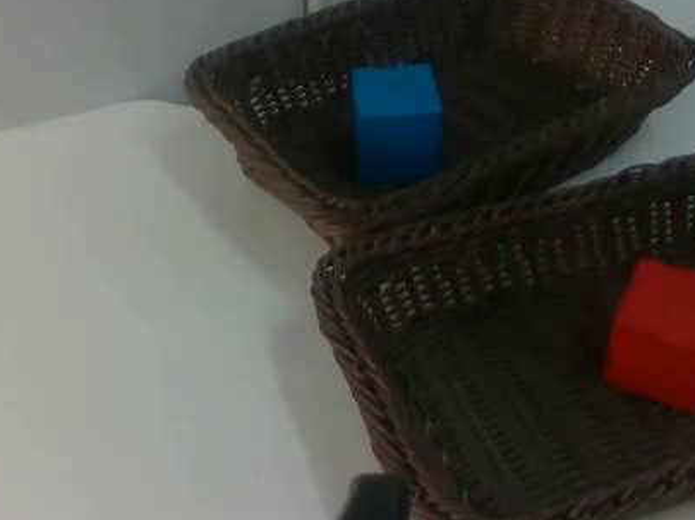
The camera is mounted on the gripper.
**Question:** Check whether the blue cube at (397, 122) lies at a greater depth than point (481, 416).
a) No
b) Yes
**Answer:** b

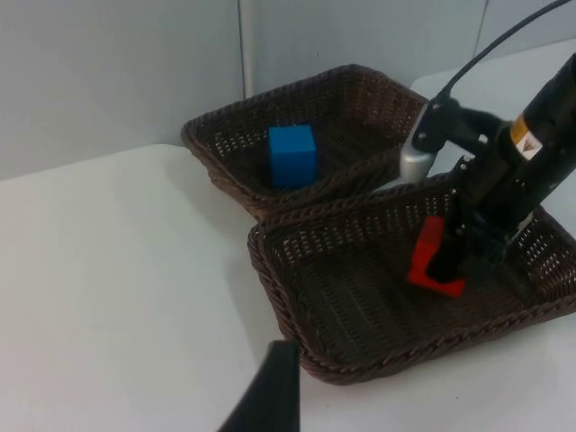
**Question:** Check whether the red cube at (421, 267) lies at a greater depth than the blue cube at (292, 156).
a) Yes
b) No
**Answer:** b

